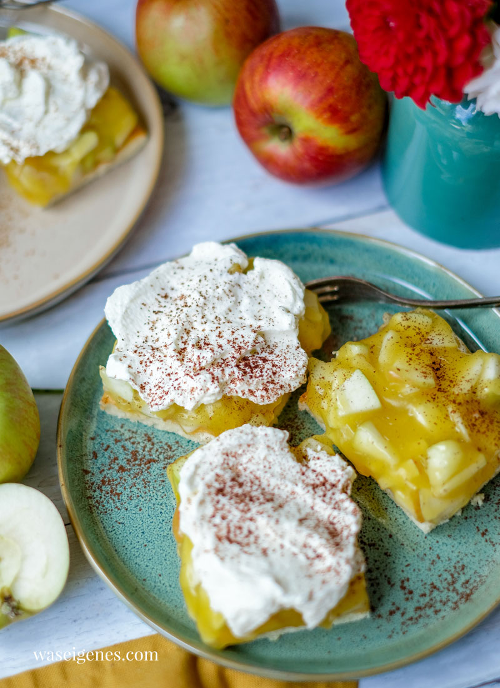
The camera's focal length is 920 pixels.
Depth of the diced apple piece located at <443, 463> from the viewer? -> 35.7 cm.
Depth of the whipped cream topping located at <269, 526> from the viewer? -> 35.2 cm.
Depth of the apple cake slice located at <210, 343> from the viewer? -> 38.7 cm.
